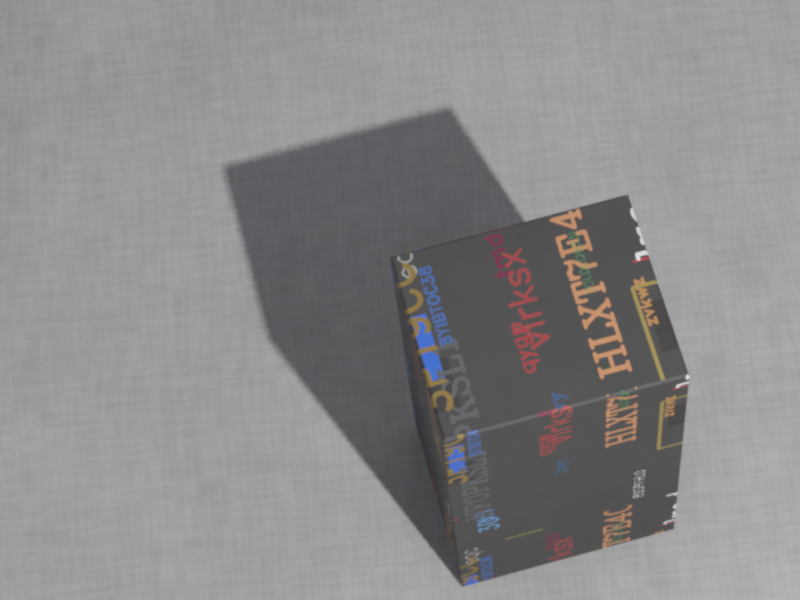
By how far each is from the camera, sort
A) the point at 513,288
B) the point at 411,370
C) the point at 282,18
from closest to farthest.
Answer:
the point at 513,288
the point at 411,370
the point at 282,18

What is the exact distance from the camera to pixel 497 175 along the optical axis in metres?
0.984

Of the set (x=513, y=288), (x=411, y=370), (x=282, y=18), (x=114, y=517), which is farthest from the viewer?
(x=282, y=18)

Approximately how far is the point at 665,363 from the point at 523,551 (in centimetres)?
13.1

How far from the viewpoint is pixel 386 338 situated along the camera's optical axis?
3.147 feet

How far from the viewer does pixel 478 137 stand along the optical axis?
0.991 metres

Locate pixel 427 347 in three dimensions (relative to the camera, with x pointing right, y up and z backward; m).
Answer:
(0.008, -0.015, -0.801)

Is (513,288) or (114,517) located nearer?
(513,288)

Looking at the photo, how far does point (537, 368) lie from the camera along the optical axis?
796 mm

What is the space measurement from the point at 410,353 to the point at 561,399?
0.071 m

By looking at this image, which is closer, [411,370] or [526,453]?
[526,453]

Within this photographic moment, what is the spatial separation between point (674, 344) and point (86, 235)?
0.916 ft

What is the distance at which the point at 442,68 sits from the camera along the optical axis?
39.55 inches

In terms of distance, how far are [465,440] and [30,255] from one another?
256 millimetres

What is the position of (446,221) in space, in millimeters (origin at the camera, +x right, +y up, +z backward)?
(17, 30, -977)

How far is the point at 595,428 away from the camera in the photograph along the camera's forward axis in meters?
0.812

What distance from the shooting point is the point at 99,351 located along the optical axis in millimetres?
964

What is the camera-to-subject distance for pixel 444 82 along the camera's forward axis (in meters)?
1.002

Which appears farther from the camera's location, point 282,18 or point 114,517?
point 282,18

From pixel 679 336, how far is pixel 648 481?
9.8 cm

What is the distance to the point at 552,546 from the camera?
2.964 ft

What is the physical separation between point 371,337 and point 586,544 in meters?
0.115

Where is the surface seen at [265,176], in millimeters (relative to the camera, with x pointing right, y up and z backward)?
(-51, 47, -990)
